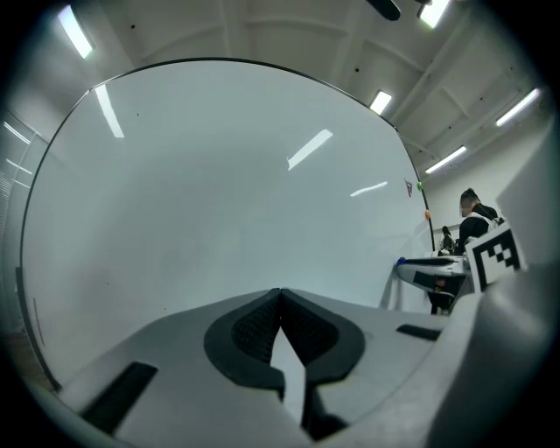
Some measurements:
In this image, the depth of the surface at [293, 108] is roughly 8 in.
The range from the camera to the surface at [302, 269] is 6 in.
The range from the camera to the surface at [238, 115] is 6 in.
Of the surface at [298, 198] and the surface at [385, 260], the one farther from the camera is the surface at [385, 260].
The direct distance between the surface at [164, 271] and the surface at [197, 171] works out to 4 in.
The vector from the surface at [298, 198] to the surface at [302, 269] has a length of 3 in.
